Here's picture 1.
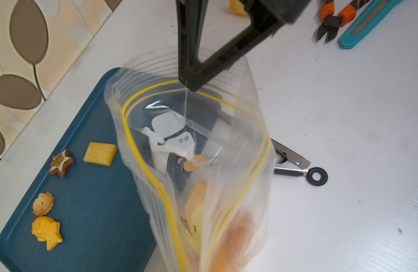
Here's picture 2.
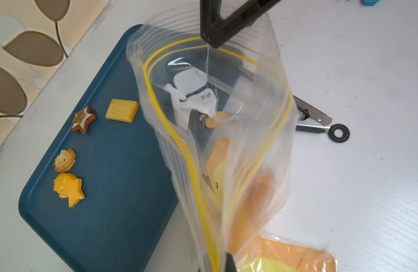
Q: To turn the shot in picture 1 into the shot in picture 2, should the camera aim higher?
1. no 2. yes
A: 1
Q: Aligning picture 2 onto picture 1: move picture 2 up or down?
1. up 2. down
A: 2
